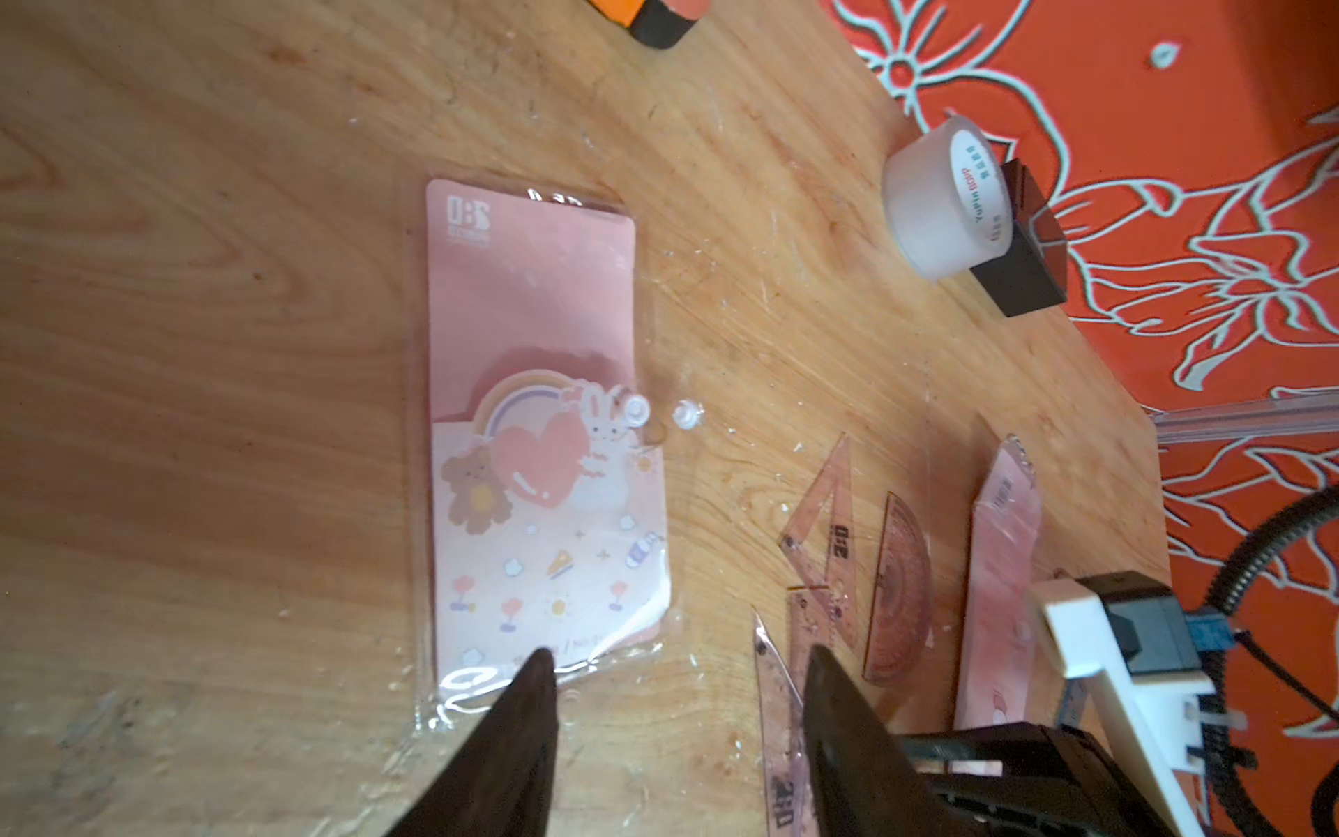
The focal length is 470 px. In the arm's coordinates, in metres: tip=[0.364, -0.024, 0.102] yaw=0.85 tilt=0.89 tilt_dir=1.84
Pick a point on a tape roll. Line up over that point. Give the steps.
Tape roll: at (946, 196)
Where the gripper would land: (543, 612)
Offset right in the picture ≈ 0.241 m
Offset up in the picture ≈ 0.225 m
Picture right, in the arm's axes = (cos(yaw), sin(yaw)) = (cos(0.85), sin(0.85)) = (0.660, 0.751)
Picture up, in the arm's axes = (-sin(yaw), cos(yaw)) = (-0.751, 0.660)
Move = offset right × picture right + offset up × picture up = 0.241 × (0.660, 0.751) + 0.225 × (-0.751, 0.660) = (-0.010, 0.329) m
New position = tip + move = (0.364, -0.024) + (-0.010, 0.329) = (0.354, 0.305) m
Distance to move = √((-0.010)² + 0.329²) = 0.329 m
Lined up already (within 0.02 m)? 0.329 ≥ 0.02, so no
